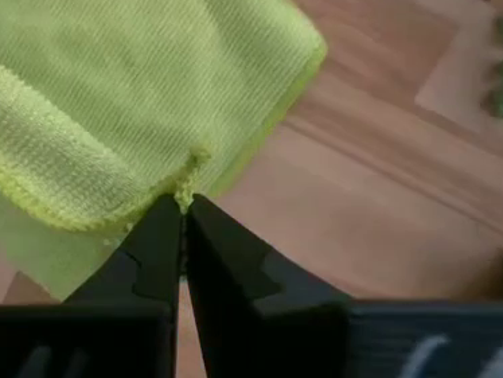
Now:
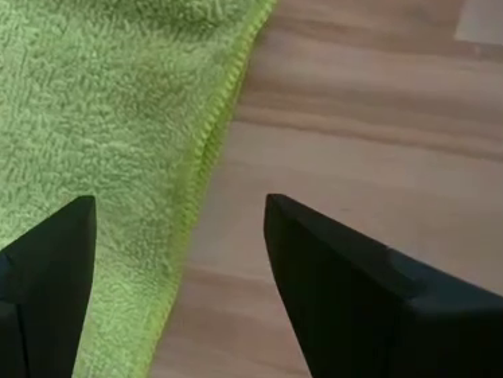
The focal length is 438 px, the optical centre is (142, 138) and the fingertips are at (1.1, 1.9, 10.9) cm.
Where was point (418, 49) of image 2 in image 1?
[389, 100]
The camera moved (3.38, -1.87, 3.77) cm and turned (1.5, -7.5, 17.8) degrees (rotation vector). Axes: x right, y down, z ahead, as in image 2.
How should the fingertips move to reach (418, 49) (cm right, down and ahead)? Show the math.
In image 1: (389, 100)
Lens distortion: small
With the camera's turn undone = (389, 100) rotated by (-1.5, 7.5, -17.8) degrees = (444, 20)
Shift in y = 20 - 49 = -29 px
Pixels from centre = 20 - 138 = -118 px
Depth = (focal length × move down - pixels from centre × move ahead) / shift = (438 × (-1.87) - (-118) × 3.77) / (-29) = (-819.06 - (-444.86)) / (-29) = -374.2 / (-29) = 12.9 cm
Right of the camera ≈ 8.3 cm
Down from the camera ≈ -2.7 cm
From the fingertips = (right, down, depth) - fingertips = (8.3, -2.7, 12.9) - (1.1, 1.9, 10.9) = (7.2, -4.6, 2.0) cm
If I closed now, would that point be between the fingertips? no
